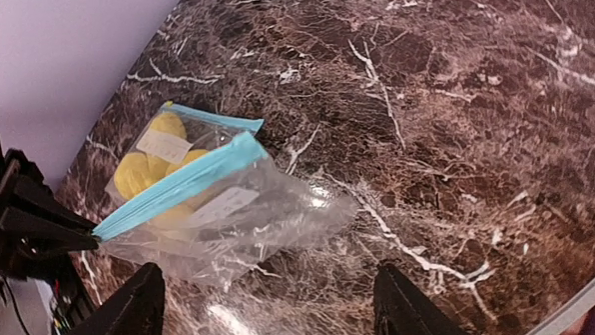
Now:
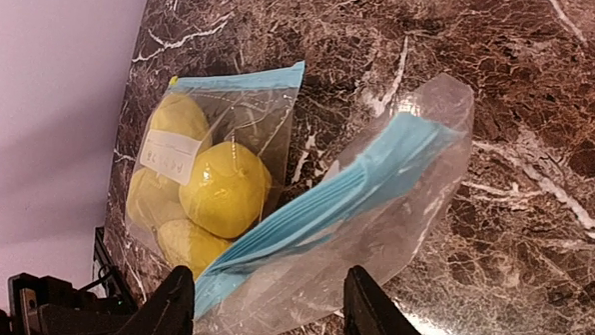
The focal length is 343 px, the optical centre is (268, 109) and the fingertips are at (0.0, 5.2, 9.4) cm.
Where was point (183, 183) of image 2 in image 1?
[175, 163]
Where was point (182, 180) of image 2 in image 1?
[174, 161]
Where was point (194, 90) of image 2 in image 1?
[186, 115]
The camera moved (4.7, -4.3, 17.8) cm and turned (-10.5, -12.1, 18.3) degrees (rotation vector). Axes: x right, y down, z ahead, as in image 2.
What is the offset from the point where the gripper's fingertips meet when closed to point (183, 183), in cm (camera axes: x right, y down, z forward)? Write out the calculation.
Match in image 1: (175, 163)
Lens distortion: small
With the camera's turn undone = (175, 163) rotated by (10.5, 12.1, -18.3) degrees = (260, 114)
Parallax in x = 260 - 183 = 77 px
Pixels from centre = 260 - 268 = -8 px
Depth = (focal length * move right - pixels from centre * move ahead) / parallax = (343 * 4.7 - (-8) * 17.8) / 77 = (1612.1 - (-142.4)) / 77 = 1754.5 / 77 = 22.8 cm
Right of the camera ≈ -5.9 cm
Down from the camera ≈ 5.0 cm
Offset = (right, down, depth) - fingertips = (-5.9, 5.0, 22.8) - (0.0, 5.2, 9.4) = (-5.9, -0.2, 13.4) cm
Between the fingers? no
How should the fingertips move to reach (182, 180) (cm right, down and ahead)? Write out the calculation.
Match in image 1: (174, 161)
Lens distortion: small
With the camera's turn undone = (174, 161) rotated by (10.5, 12.1, -18.3) degrees = (259, 112)
Parallax in x = 259 - 182 = 77 px
Pixels from centre = 259 - 268 = -9 px
Depth = (focal length * move right - pixels from centre * move ahead) / parallax = (343 * 4.7 - (-9) * 17.8) / 77 = (1612.1 - (-160.2)) / 77 = 1772.3 / 77 = 23.0 cm
Right of the camera ≈ -6.0 cm
Down from the camera ≈ 4.9 cm
Offset = (right, down, depth) - fingertips = (-6.0, 4.9, 23.0) - (0.0, 5.2, 9.4) = (-6.0, -0.3, 13.6) cm
Between the fingers? no
